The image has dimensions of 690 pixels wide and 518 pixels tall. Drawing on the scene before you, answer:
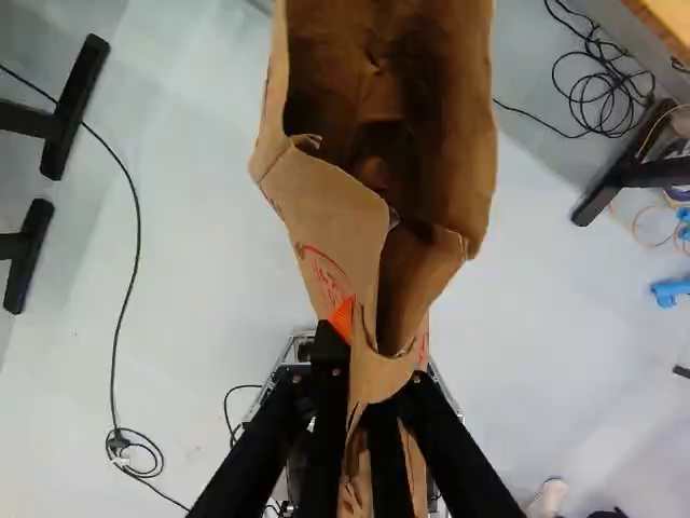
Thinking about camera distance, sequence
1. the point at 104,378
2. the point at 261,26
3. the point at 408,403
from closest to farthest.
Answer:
the point at 408,403 → the point at 261,26 → the point at 104,378

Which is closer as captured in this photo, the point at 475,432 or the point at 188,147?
the point at 188,147

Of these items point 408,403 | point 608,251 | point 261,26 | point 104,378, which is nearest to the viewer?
point 408,403

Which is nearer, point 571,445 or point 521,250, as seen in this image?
point 521,250

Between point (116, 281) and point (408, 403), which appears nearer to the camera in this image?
point (408, 403)

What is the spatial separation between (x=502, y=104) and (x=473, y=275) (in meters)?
0.697

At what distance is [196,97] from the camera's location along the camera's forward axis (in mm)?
997

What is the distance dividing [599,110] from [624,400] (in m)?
1.403

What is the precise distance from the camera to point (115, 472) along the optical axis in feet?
4.561

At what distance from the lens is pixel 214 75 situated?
0.979 meters

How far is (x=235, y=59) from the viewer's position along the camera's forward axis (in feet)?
3.173

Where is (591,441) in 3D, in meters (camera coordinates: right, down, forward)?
(1.263, 0.919, 1.319)

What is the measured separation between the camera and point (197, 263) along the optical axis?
3.731ft

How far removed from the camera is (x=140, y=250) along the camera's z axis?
1127mm

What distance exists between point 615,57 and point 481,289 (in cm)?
104.2

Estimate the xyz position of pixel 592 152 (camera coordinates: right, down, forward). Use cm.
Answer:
(99.4, -48.8, 104.5)

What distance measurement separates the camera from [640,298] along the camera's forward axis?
115.2cm

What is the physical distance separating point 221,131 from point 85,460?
1.948 meters

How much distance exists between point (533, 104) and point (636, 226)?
70.7 cm

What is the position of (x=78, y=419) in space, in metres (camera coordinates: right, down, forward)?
(-1.489, 0.806, 1.320)

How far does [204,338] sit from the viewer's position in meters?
1.212

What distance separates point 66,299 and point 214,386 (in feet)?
2.650

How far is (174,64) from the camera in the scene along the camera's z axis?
0.971 meters
